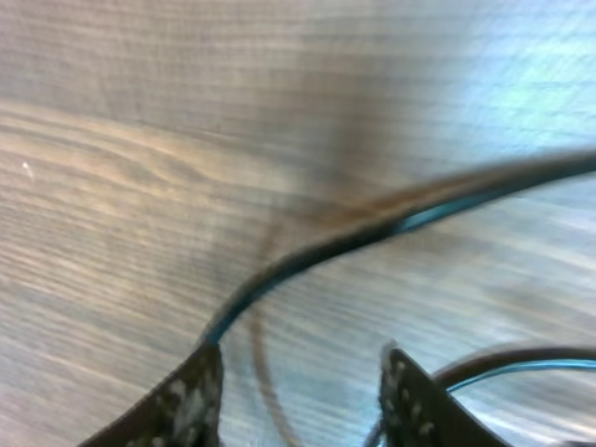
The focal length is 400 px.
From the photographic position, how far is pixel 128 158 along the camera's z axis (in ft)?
0.465

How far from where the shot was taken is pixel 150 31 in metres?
0.132

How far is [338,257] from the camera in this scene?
0.129 m

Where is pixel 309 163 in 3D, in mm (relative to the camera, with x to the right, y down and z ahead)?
(4, -19, 127)

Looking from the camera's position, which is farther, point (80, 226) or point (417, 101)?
point (80, 226)

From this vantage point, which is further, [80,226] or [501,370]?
[80,226]

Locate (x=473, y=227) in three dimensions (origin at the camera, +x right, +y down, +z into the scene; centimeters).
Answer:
(5.2, 0.1, 11.8)

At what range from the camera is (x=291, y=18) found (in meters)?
0.120

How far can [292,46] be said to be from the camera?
12.2 cm

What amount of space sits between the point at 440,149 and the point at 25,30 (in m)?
0.148

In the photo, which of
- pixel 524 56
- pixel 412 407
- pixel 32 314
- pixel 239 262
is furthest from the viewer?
pixel 32 314

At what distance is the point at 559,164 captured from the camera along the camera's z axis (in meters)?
0.109

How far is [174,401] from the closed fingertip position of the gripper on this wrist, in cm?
3.7

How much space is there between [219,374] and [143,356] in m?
0.078

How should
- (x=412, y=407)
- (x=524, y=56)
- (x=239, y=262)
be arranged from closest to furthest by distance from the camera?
(x=412, y=407) < (x=524, y=56) < (x=239, y=262)

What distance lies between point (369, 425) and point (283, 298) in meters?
0.053

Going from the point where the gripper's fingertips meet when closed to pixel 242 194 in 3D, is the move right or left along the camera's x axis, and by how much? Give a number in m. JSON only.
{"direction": "left", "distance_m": 0.020}

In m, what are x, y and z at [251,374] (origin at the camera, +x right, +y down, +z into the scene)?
(-0.017, 0.054, 0.145)

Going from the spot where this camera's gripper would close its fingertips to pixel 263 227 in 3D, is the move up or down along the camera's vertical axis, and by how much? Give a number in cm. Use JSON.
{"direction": "up", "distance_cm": 3.3}

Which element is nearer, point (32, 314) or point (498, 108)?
point (498, 108)

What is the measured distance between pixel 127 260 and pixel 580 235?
0.148 m

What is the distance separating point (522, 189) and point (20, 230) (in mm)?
179

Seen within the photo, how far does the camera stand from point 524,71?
0.353 feet

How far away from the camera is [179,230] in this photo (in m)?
0.142

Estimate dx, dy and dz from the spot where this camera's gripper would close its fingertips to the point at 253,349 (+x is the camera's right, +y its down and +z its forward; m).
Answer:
(-0.017, 0.011, 0.047)

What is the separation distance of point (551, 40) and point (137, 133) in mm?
129

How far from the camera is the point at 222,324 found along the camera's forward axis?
14.4 centimetres
